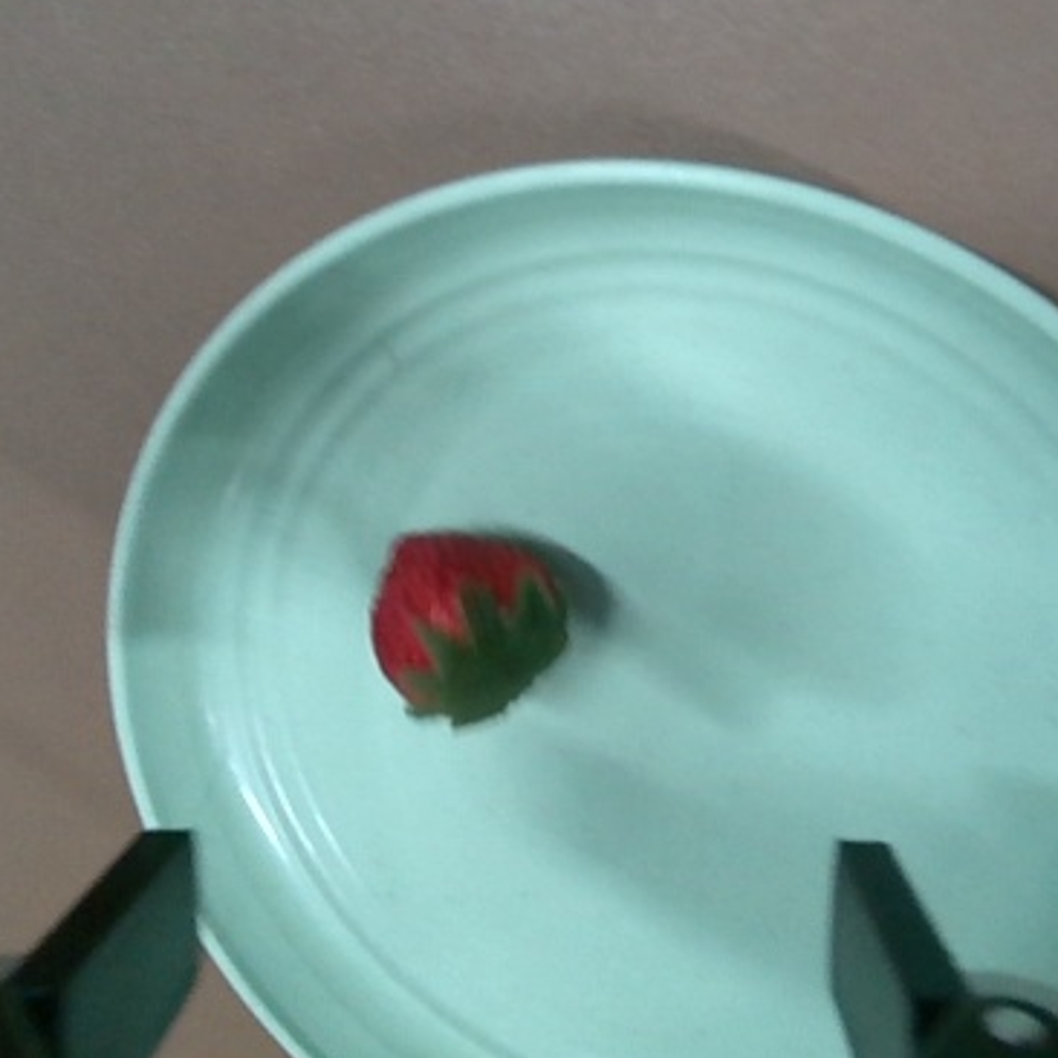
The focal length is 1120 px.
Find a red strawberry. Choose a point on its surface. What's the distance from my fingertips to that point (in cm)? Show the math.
Where the fingertips would meet: pixel (517, 907), depth ≈ 16.4 cm
Red strawberry: pixel (472, 602), depth ≈ 17.5 cm
Forward = object depth - fingertip depth = 17.5 - 16.4 = 1.1 cm
Right of the fingertips ≈ -0.8 cm
Down from the fingertips ≈ -4.4 cm
Straight-line distance = √(forward² + right² + down²) = √(1.1² + (-0.8)² + (-4.4)²) = 4.6 cm
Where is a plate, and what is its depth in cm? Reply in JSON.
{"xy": [946, 608], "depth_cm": 17.9}
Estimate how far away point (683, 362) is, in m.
0.180
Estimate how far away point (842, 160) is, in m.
0.168
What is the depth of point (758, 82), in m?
0.168
